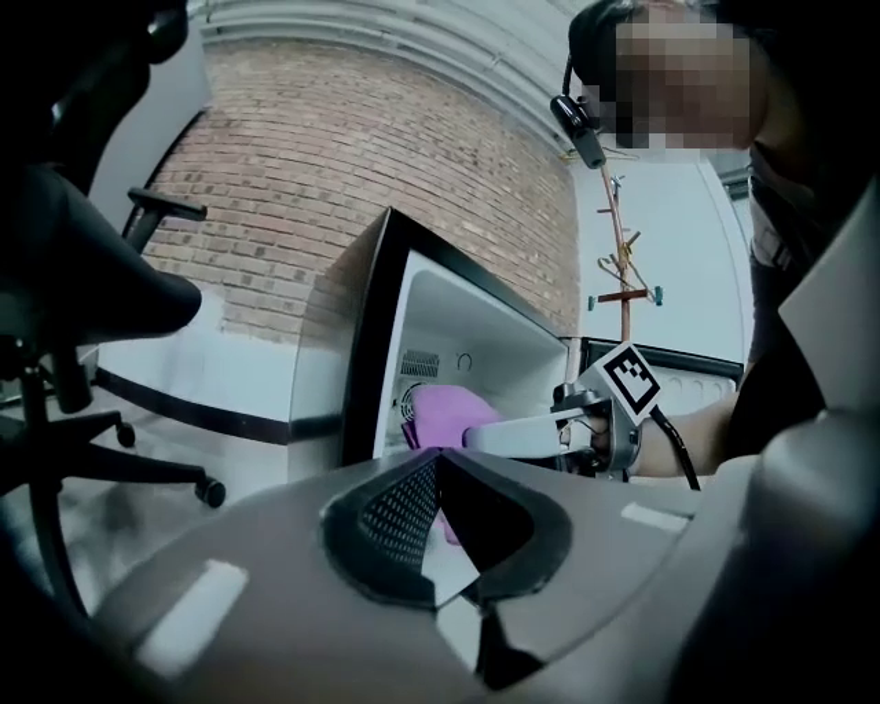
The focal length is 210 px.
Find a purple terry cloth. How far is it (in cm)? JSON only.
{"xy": [444, 411], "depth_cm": 18.4}
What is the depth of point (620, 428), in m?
0.126
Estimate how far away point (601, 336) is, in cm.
120.4
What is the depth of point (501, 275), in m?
1.041
